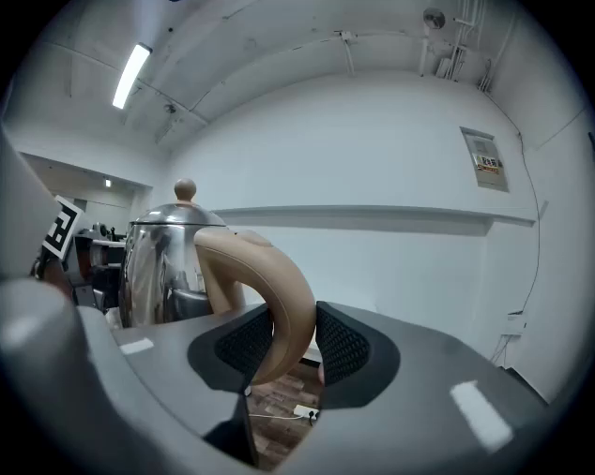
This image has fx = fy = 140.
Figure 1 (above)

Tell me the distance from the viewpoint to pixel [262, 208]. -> Roughly 115.8 cm.
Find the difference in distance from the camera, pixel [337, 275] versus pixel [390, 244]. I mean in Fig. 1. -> The gap is 13.7 cm.
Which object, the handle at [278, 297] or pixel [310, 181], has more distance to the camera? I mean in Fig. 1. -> Farther: pixel [310, 181]
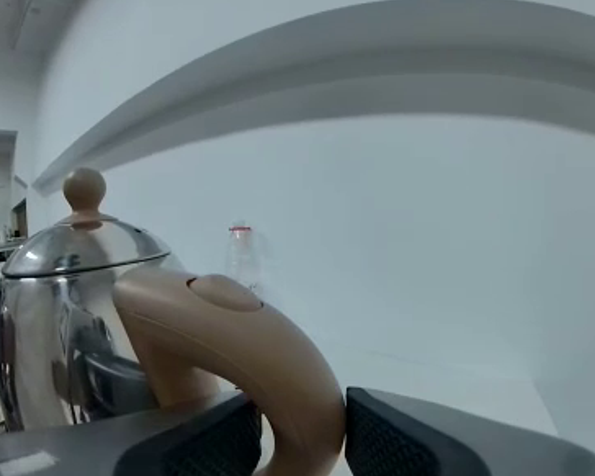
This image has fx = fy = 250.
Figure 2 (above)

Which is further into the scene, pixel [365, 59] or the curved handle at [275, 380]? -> I think pixel [365, 59].
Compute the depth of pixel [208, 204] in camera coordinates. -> That's 67.2 cm.
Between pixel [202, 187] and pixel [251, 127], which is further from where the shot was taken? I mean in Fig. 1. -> Pixel [202, 187].
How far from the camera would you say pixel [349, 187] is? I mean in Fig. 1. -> Estimated at 85.9 cm.
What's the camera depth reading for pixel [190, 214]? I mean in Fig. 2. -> Approximately 71.7 cm.
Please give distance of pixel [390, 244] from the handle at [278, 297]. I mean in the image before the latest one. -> Close to 102.4 cm.
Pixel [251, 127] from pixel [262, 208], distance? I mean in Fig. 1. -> Estimated: 92.1 cm.
